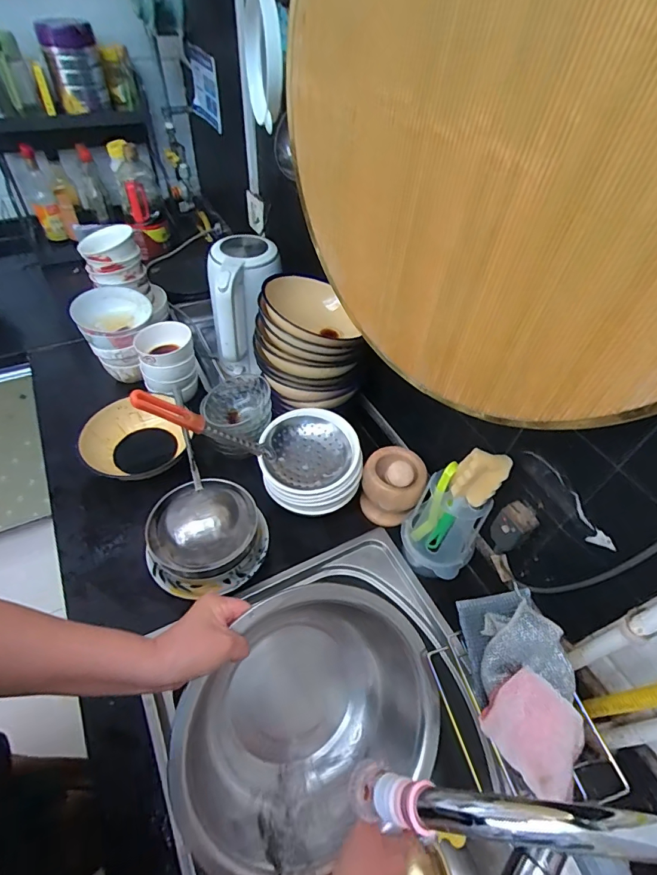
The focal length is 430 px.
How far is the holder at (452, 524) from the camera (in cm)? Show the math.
Edges: (445, 468), (448, 580)
Physical span ≈ 16.7 cm
Span in pixels = sqrt((448 - 445)^2 + (580 - 468)^2) = 112 px
Depth = focal length * physical span / span in pixels = 430 * 16.7 / 112 = 64.1 cm
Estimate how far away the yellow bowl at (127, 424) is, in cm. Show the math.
Edges: (88, 420), (169, 468)
Physical span ≈ 17.3 cm
Span in pixels = sqrt((169 - 88)^2 + (468 - 420)^2) = 94 px
Depth = focal length * physical span / span in pixels = 430 * 17.3 / 94 = 79.1 cm
